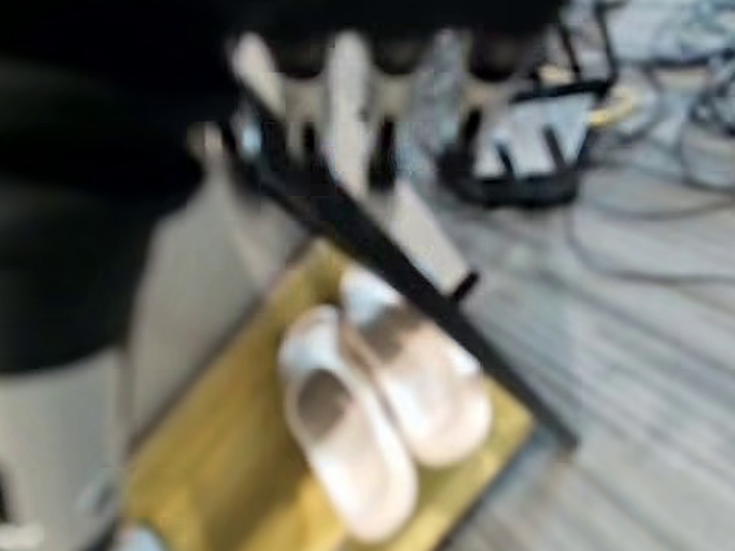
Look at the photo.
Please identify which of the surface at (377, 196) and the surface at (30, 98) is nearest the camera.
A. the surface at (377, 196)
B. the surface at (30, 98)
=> B
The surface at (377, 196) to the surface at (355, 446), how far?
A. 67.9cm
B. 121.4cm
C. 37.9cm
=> C
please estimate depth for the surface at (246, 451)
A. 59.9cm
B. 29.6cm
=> A
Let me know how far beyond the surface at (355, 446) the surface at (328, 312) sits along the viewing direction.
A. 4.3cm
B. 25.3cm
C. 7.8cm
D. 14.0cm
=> C
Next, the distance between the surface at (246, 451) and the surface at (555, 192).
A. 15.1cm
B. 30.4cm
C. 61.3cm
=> C
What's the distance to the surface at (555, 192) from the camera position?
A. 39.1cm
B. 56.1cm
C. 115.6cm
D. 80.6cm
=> D
